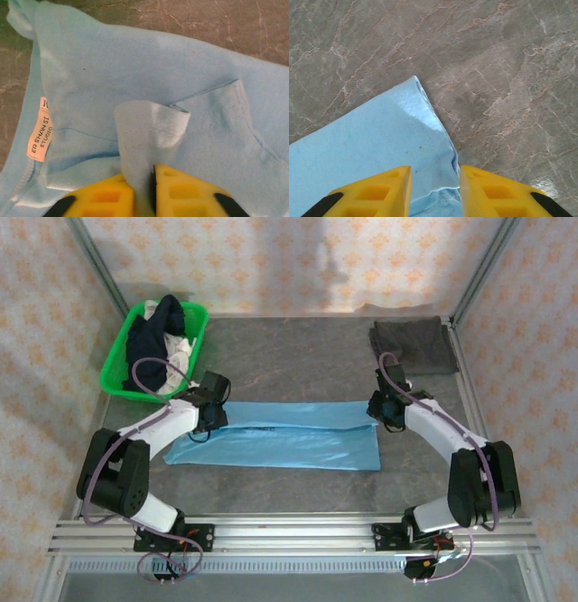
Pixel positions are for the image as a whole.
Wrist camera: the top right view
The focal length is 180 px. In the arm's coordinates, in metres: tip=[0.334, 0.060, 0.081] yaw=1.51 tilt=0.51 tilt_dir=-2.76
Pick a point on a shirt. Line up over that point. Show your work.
Shirt: at (370, 149)
Going straight down, the gripper lands at: (452, 146)
Offset right in the image ≈ -0.080 m
Offset up in the image ≈ -0.006 m
Image right, in the arm's axes = (cos(yaw), sin(yaw)) = (cos(1.51), sin(1.51)) = (0.061, 0.998)
Image up, in the arm's axes = (-sin(yaw), cos(yaw)) = (-0.998, 0.061)
Move = offset right · image right + offset up · image up = -0.080 · (0.061, 0.998) + (-0.006) · (-0.998, 0.061) = (0.001, -0.080) m
New position = tip + move = (0.334, 0.060) + (0.001, -0.080) = (0.335, -0.020) m
Length of the move = √(0.001² + (-0.080)²) = 0.080 m
Lined up already (within 0.02 m)? 0.080 ≥ 0.02, so no
